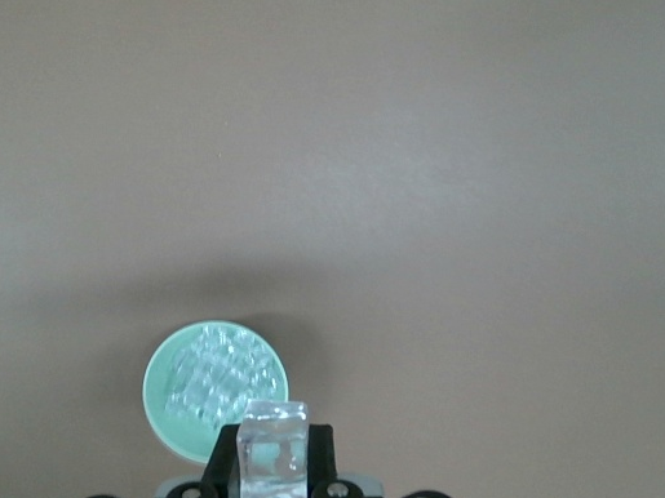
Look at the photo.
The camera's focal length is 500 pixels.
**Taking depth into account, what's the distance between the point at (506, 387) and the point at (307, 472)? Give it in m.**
~0.441 meters.

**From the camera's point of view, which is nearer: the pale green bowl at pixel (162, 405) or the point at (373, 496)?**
The point at (373, 496).

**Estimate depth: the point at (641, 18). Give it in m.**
~0.509 meters.

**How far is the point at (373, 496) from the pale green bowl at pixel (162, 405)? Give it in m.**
~0.393 meters.

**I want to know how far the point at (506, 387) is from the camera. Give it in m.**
~0.517 meters.

